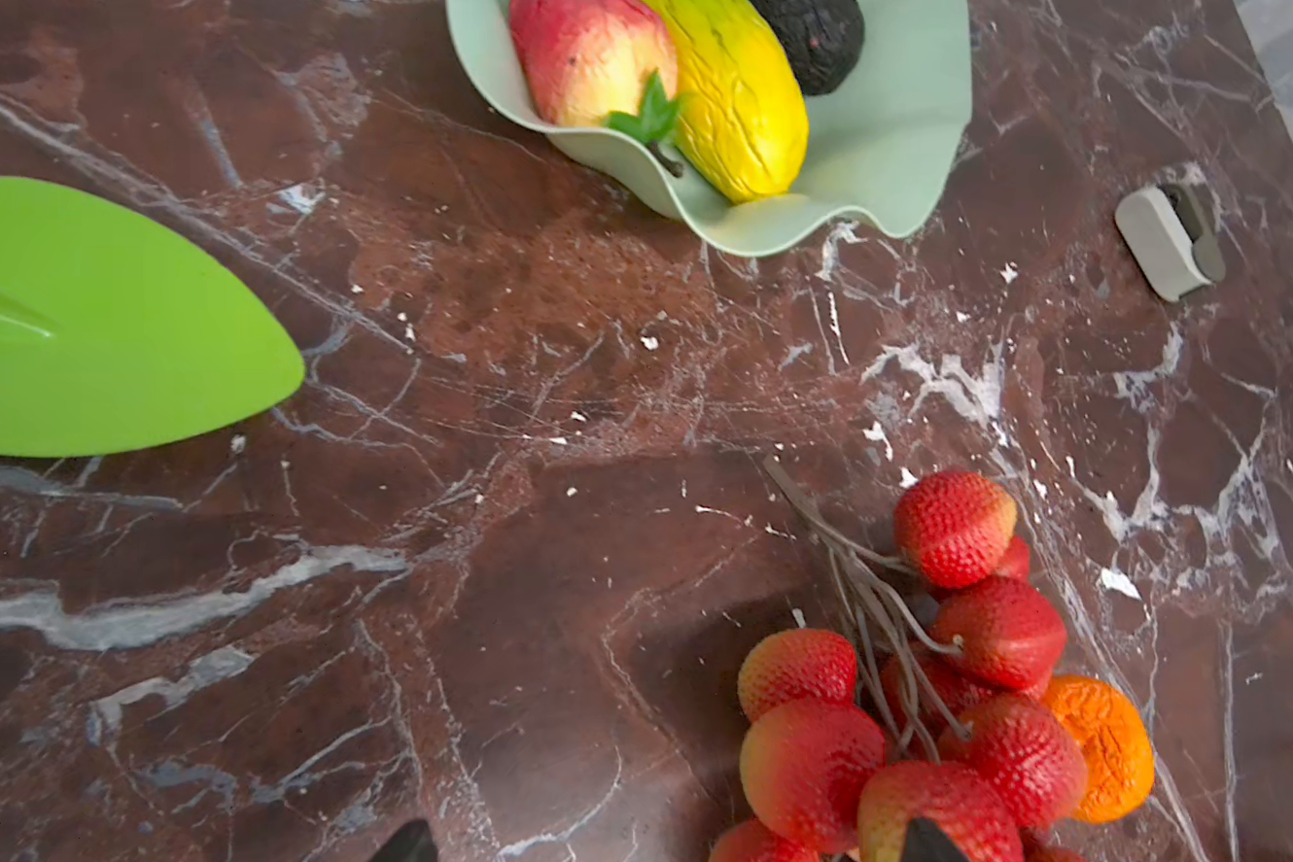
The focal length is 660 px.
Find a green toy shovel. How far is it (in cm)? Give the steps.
Location: (41, 328)
Opposite edges: (22, 178), (22, 456)
Span in pixels = 456 - 178 = 278 px
Physical span ≈ 7.3 cm
Depth = focal length × physical span / span in pixels = 660 × 7.3 / 278 = 17.3 cm
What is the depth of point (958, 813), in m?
0.144
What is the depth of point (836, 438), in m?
0.277
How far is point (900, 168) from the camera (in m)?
0.250
